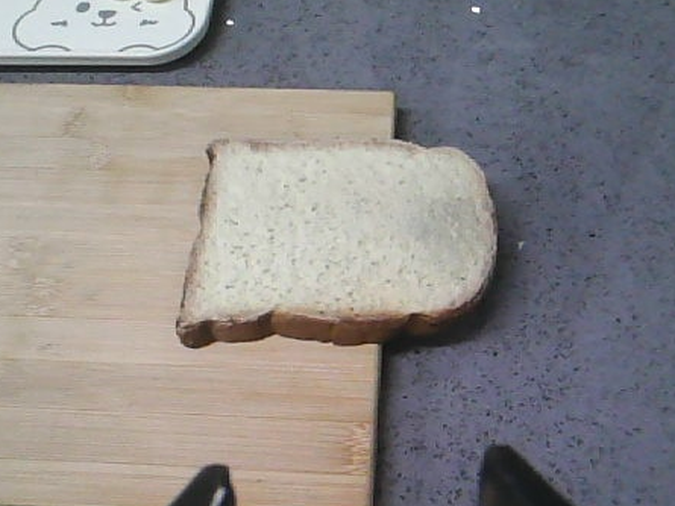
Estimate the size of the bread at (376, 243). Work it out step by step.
Real size ≈ 13.5 cm
Edge pixels: (194, 243), (495, 243)
Size in the image = 495 − 194 = 301 px
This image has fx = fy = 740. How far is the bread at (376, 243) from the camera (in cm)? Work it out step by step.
Distance from the camera = focal length × real size ÷ size in the image = 740 × 13.5 ÷ 301 = 33.2 cm
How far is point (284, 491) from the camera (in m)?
0.293
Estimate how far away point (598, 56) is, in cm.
43.8
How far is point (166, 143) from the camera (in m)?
0.397
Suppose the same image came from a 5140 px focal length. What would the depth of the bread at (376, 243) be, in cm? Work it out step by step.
Distance from the camera = focal length × real size ÷ size in the image = 5140 × 13.5 ÷ 301 = 230.5 cm
